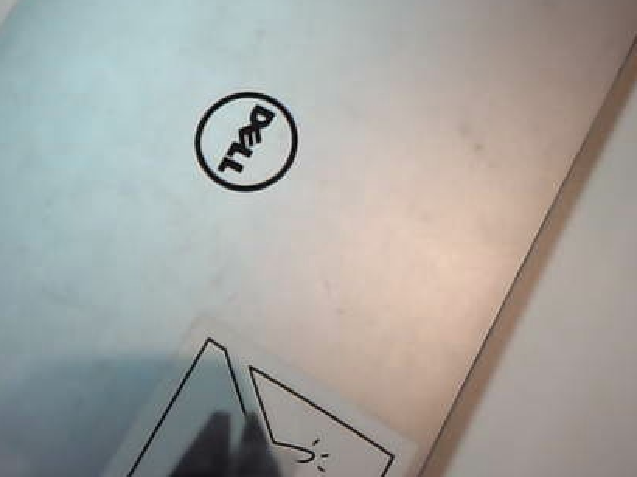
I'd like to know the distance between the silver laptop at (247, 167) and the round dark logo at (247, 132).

~1.4 cm

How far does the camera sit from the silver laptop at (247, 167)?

Roughly 27.1 cm.

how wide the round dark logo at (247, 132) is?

It measures about 4.0 cm.

